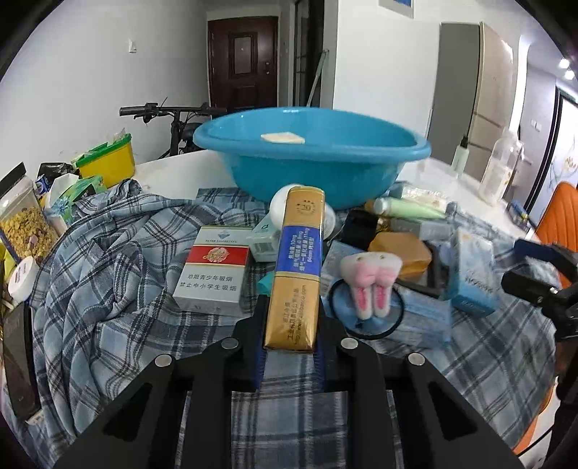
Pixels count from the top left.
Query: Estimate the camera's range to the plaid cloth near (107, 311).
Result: about 0.144 m
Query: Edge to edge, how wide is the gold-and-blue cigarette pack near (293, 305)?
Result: about 0.020 m
